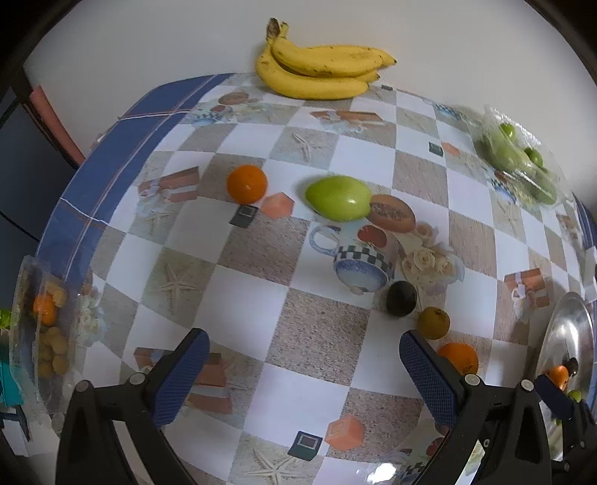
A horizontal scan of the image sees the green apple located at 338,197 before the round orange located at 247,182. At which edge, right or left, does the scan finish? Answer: left
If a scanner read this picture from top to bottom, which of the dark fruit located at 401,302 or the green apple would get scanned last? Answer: the dark fruit
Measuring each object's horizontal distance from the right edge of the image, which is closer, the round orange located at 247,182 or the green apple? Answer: the green apple
